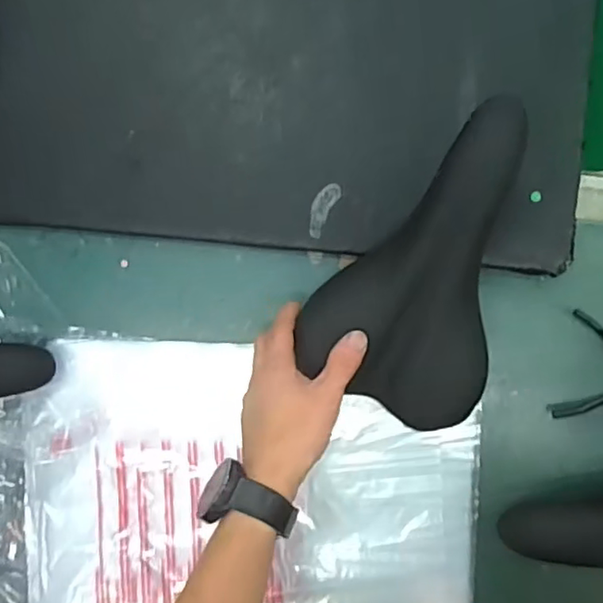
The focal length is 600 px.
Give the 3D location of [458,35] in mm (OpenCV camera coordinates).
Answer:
(133, -224, 503)

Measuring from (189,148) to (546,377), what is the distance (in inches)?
14.89

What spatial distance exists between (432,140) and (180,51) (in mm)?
235

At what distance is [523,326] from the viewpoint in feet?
1.740

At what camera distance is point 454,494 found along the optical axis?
0.541m

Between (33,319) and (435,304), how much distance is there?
0.371 m

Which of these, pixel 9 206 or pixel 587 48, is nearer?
pixel 587 48

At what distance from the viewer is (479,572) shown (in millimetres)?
544

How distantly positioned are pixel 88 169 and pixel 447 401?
0.376 m

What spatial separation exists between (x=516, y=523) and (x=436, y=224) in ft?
0.957

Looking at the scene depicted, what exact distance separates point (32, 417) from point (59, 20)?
14.25 inches

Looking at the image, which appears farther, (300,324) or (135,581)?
(135,581)

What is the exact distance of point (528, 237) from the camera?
20.04 inches

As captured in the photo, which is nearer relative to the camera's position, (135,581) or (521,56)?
(521,56)

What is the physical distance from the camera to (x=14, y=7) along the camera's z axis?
1.707 ft

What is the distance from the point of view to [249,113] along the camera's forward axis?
529 mm

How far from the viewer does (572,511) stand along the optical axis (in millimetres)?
535

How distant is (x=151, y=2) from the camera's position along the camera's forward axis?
0.528 m

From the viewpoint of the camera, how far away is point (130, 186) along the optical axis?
0.539 m

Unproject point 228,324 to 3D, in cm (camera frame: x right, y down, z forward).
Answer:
(-6.8, 2.1, 55.4)

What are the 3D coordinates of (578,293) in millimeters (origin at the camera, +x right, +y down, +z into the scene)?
(241, -7, 521)
